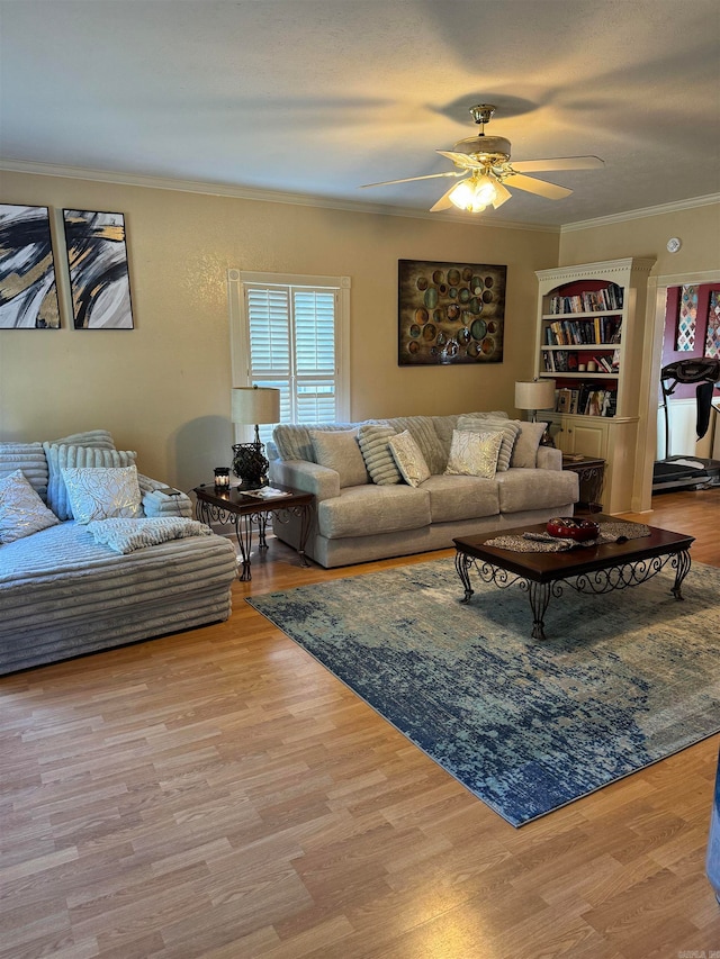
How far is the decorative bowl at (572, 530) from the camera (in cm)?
367.2
